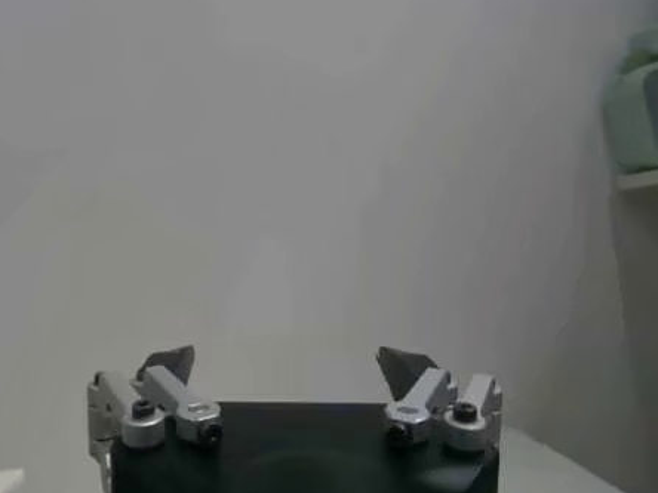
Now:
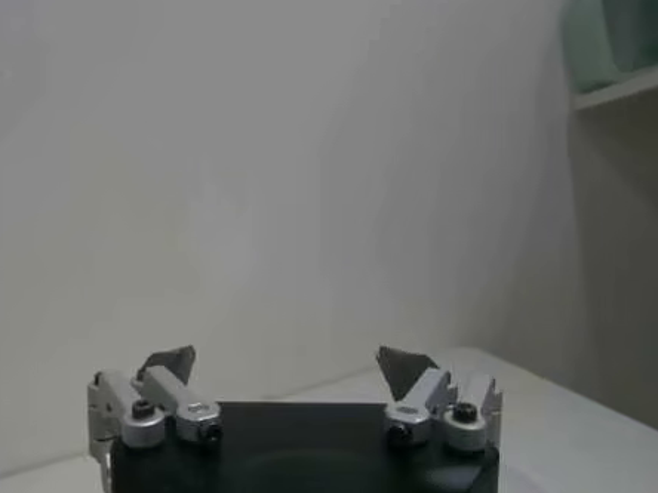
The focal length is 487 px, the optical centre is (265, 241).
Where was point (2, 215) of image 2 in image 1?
[60, 282]
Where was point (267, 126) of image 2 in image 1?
[310, 203]
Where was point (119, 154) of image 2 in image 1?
[170, 228]
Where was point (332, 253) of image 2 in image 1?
[371, 328]
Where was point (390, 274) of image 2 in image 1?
[428, 350]
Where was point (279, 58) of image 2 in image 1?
[323, 139]
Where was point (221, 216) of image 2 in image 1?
[264, 289]
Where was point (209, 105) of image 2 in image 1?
[256, 183]
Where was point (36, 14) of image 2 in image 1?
[103, 99]
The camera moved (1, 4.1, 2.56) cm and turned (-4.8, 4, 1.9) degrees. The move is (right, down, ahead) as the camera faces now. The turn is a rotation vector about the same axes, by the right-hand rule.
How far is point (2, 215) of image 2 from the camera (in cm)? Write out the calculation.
In image 1: (60, 282)
Lens distortion: small
Corrected for the turn = (60, 282) rotated by (4.8, -4, -1.9) degrees = (21, 249)
Parallax in y = 249 - 215 = 34 px
Pixels from centre = 249 - 241 = 8 px
Depth = (focal length * move down - pixels from centre * move ahead) / parallax = (487 * 4.1 - 8 * 2.56) / 34 = (1996.7 - 20.48) / 34 = 1976.22 / 34 = 58.1 cm
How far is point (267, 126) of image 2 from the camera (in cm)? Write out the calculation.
In image 1: (310, 203)
Lens distortion: small
Corrected for the turn = (310, 203) rotated by (4.8, -4, -1.9) degrees = (274, 161)
Parallax in y = 161 - 126 = 35 px
Pixels from centre = 161 - 241 = -80 px
Depth = (focal length * move down - pixels from centre * move ahead) / parallax = (487 * 4.1 - (-80) * 2.56) / 35 = (1996.7 - (-204.8)) / 35 = 2201.5 / 35 = 62.9 cm
